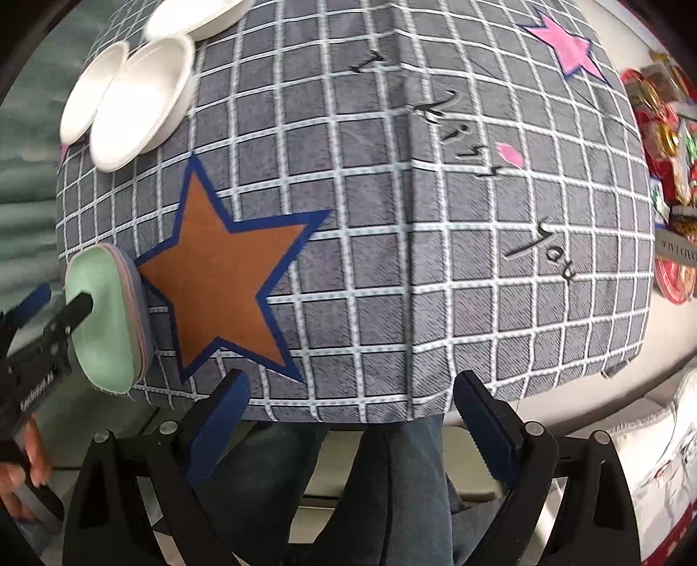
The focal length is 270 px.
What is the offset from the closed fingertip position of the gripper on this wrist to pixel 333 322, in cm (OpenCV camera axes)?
(-1.3, -1.7, 5.7)

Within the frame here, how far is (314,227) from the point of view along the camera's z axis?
0.561 feet

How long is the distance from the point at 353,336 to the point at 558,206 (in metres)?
0.191

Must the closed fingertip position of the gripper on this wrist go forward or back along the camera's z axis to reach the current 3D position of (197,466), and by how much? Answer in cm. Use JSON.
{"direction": "back", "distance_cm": 7.4}

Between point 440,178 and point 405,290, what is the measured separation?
0.079 m

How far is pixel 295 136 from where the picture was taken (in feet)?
0.511

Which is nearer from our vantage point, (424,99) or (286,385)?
(424,99)

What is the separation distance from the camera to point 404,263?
0.566 feet

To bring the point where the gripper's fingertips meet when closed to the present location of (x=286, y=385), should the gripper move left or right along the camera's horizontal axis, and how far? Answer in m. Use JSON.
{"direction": "left", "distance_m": 0.051}

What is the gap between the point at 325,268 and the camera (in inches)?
6.97

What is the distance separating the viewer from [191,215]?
0.173 metres

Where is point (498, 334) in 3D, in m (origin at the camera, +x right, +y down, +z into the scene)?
(0.113, 0.030, 0.179)

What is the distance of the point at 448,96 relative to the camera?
0.141 meters

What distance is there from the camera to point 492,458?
65 mm

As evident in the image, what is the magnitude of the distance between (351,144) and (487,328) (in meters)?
0.161

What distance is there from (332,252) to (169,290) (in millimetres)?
145

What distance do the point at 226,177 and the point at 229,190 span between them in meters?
0.010

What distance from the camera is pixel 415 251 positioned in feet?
0.556

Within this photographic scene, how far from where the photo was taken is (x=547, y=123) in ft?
0.446

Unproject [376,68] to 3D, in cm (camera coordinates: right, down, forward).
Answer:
(1.9, -16.0, 13.9)

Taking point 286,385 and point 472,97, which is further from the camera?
point 286,385

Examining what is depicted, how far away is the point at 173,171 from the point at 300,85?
0.392ft

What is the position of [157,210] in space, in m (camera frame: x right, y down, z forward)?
(-0.160, -0.070, 0.174)

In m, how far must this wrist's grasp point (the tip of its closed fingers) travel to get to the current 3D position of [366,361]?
0.064
